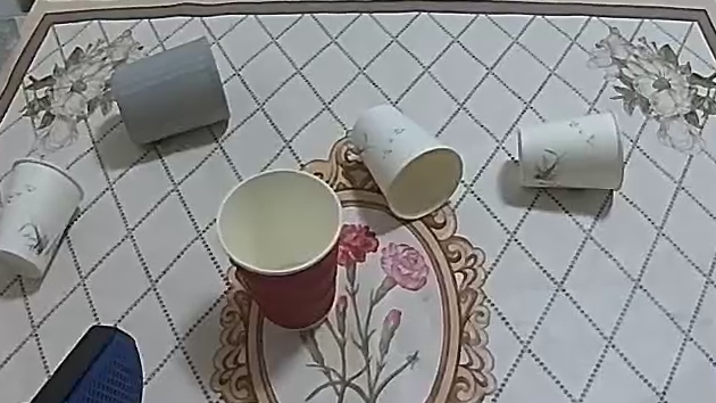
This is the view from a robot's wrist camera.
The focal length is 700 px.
- To tow the white cup at <413, 167> over to the grey cup at <173, 91>, which way should the robot drag it, left or right?
- Left.
- Which way, left or right, should the view swing so the shot moves off the white cup at <413, 167> and onto the grey cup at <173, 91>?
- Left.
